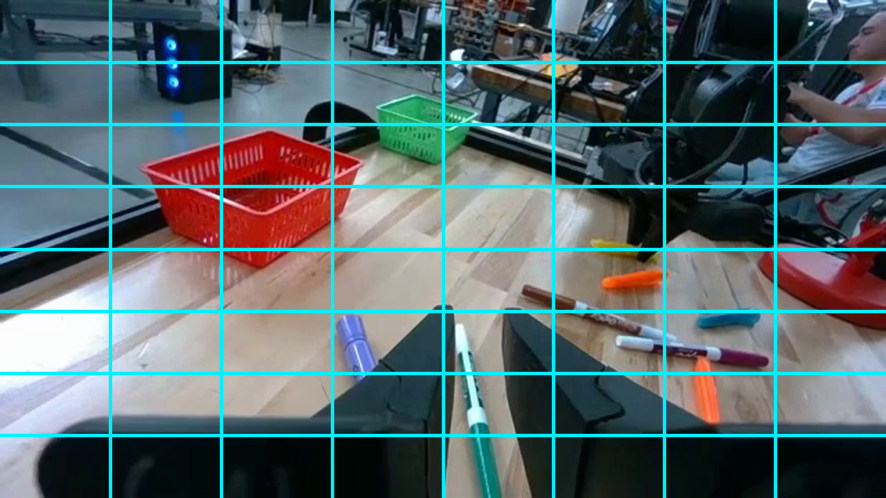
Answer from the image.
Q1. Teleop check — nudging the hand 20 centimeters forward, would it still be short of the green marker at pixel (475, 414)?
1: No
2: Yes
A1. 1: No

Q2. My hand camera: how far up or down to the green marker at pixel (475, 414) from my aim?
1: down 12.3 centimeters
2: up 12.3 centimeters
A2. 1: down 12.3 centimeters

